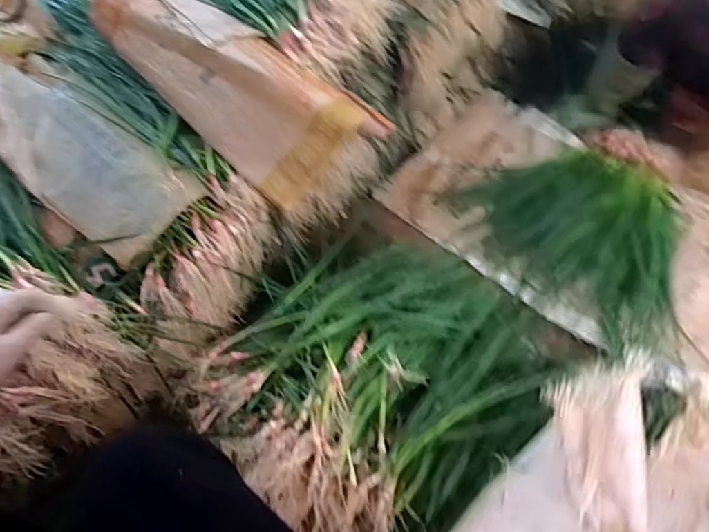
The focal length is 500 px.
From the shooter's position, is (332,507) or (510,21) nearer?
(332,507)

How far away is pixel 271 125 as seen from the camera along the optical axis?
841 millimetres

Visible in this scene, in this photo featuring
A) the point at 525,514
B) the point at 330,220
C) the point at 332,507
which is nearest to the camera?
the point at 525,514

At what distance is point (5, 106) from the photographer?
788 mm

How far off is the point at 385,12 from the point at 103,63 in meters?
0.607

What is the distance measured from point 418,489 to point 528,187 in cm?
78.9

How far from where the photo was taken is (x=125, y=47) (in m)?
0.880

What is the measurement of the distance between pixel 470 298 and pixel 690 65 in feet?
2.514

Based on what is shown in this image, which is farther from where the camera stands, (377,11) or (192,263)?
(377,11)

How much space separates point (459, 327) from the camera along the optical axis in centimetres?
89.6

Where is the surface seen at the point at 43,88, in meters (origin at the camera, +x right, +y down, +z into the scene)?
(-0.575, -0.329, 0.835)

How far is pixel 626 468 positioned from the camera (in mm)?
571

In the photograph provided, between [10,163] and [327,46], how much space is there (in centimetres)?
58.6

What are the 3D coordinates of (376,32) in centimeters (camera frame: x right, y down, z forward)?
(3.4, -42.2, 89.5)

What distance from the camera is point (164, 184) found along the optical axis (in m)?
0.740

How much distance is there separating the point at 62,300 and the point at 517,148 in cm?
121.7

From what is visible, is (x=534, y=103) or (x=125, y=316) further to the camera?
(x=534, y=103)

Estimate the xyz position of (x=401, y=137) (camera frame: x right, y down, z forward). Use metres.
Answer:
(0.109, -0.328, 1.272)

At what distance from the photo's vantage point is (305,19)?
2.896 ft

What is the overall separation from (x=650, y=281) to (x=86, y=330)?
1.092 meters

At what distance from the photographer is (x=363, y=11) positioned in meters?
0.869

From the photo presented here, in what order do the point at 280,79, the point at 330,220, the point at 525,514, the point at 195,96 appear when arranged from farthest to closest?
1. the point at 330,220
2. the point at 195,96
3. the point at 280,79
4. the point at 525,514

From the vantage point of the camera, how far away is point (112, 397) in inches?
28.87
